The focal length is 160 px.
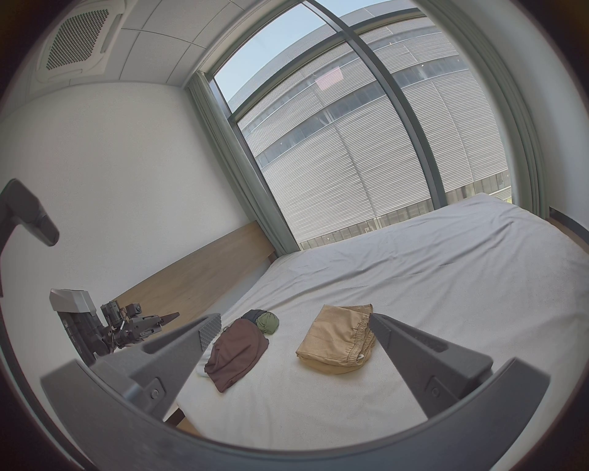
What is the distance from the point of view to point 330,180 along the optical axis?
135.6 cm

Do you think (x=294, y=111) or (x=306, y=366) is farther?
(x=294, y=111)

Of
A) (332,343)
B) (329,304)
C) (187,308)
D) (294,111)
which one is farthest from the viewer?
(294,111)

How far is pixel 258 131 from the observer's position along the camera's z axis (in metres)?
1.468

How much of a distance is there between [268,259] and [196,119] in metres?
1.862

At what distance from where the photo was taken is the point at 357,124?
1.091m

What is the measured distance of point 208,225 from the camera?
1.284 m

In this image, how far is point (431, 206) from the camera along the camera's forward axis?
3.463 ft

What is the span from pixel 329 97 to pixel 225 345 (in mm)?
1846

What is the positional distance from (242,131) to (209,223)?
109.6 centimetres

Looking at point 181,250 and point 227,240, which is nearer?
point 181,250

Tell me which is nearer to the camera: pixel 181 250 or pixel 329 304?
pixel 329 304

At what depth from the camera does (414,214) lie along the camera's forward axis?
1.144 meters

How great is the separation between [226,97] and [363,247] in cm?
222.4

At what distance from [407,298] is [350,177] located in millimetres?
1087

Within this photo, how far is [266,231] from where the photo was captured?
1.656 m

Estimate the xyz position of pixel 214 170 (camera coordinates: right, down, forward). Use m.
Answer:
(-0.839, -0.690, 1.504)

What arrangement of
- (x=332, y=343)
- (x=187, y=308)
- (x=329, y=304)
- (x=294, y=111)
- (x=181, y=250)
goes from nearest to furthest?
(x=332, y=343)
(x=329, y=304)
(x=187, y=308)
(x=181, y=250)
(x=294, y=111)

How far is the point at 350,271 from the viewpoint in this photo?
0.823 meters

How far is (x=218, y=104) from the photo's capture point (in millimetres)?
1317

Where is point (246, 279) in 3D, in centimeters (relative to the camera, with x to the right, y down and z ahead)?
(-42.4, 38.9, 136.2)

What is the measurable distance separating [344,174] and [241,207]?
1104 mm

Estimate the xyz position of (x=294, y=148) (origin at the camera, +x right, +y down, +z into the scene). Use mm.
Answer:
(6, -820, 1387)
